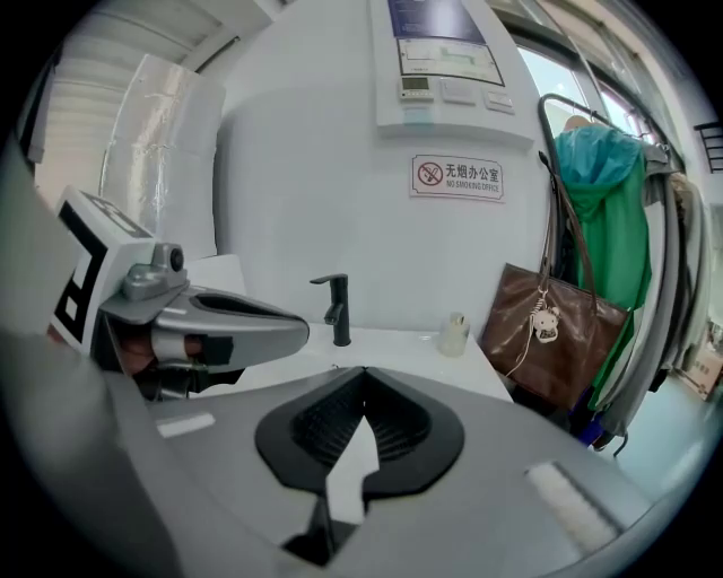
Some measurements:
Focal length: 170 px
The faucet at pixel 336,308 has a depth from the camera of 336 mm.
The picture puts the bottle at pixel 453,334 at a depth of 340 mm.
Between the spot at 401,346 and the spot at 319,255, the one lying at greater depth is the spot at 319,255.
